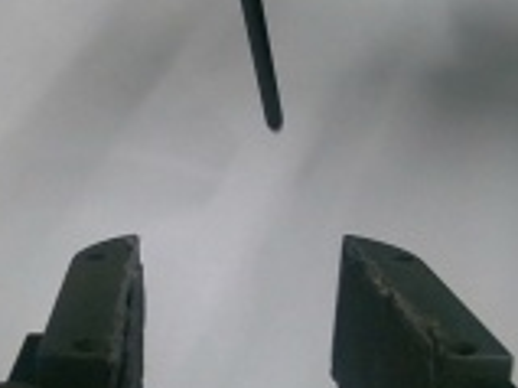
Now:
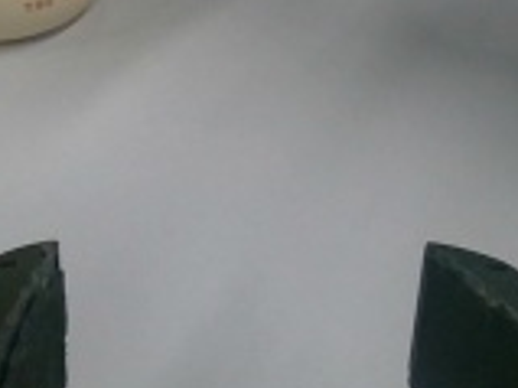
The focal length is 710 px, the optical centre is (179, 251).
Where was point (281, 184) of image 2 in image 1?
[95, 228]
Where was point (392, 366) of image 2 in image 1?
out of view
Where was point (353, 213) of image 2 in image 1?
[174, 251]
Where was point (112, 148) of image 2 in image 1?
out of view
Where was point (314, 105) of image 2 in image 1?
[127, 131]
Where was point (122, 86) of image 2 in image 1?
out of view
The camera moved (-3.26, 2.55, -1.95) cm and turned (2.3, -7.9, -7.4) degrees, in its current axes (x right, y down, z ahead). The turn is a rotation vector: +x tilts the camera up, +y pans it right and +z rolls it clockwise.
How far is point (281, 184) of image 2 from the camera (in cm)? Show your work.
Same point in image 1: (95, 228)
Lens distortion: small
Without the rotation = (95, 228) rotated by (-2.3, 7.9, 7.4) degrees = (195, 252)
Parallax in x = 195 - 281 = -86 px
Pixels from centre = 195 - 179 = 16 px
Depth = (focal length × move right - pixels from centre × move ahead) / parallax = (710 × (-3.26) - 16 × (-1.95)) / (-86) = (-2314.6 - (-31.2)) / (-86) = -2283.4 / (-86) = 26.6 cm
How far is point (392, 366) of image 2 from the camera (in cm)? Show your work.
Same point in image 1: out of view, so can't triangulate
Estimated depth ≈ 22.2 cm
